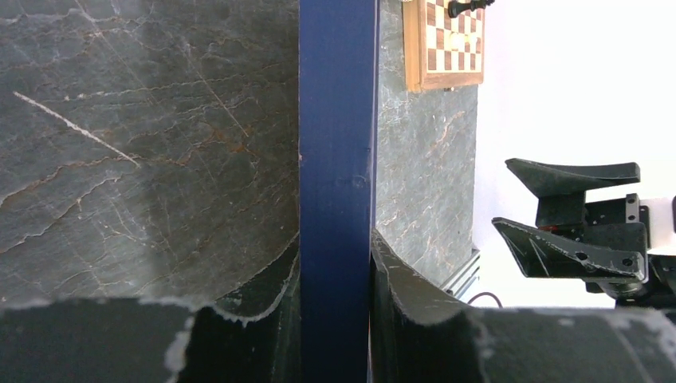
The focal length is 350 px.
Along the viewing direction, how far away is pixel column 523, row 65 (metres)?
0.728 metres

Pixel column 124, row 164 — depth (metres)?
0.217 metres

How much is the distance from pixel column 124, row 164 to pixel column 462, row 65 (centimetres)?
55.0 centimetres

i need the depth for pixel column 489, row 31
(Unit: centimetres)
75.1 centimetres

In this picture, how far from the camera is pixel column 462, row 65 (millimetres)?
595 millimetres

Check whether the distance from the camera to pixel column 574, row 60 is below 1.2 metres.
yes

